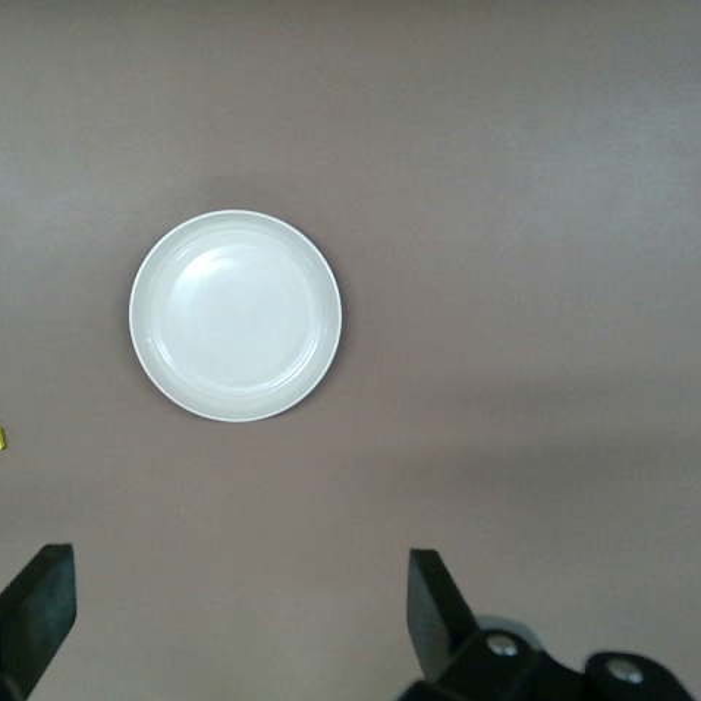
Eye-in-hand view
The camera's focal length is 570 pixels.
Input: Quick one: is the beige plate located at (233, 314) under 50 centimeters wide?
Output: Yes
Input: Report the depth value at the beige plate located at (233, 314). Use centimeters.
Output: The camera is 55.2 centimeters from the beige plate located at (233, 314).
